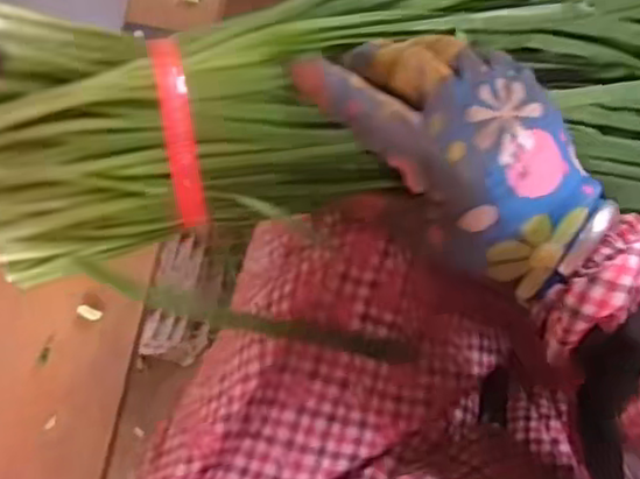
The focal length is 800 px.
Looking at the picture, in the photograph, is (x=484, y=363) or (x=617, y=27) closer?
(x=617, y=27)

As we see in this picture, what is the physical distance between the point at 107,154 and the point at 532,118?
186 mm

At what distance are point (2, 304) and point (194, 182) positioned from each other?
28.7cm

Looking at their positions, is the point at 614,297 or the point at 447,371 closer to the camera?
the point at 614,297

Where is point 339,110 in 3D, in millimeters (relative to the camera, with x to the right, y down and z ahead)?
(9, -55, 337)

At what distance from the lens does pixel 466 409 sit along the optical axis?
47.8 centimetres

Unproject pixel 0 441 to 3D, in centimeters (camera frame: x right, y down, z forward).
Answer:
(-21.4, 13.5, 57.4)

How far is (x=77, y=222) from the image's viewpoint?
361 mm

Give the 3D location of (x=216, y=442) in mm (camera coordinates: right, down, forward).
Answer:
(-50, 99, 406)

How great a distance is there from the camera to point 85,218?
36.1cm

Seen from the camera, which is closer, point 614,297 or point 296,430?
point 614,297

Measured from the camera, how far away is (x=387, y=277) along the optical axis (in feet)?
1.401

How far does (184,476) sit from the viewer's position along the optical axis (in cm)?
41.2

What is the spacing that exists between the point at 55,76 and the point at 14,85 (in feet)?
0.053

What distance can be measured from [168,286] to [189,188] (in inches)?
14.60

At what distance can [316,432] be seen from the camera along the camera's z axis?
416 mm

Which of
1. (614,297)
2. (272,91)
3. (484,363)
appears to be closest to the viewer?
(614,297)

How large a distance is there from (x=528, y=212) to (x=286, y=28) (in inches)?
5.63

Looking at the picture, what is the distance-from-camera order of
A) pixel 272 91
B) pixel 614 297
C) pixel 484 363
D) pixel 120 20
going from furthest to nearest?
pixel 120 20 > pixel 484 363 > pixel 272 91 > pixel 614 297

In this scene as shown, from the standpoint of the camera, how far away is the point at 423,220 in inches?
14.23

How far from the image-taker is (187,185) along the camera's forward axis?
36.3 cm

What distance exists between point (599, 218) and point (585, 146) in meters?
0.067

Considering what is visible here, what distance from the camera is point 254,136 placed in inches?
13.97
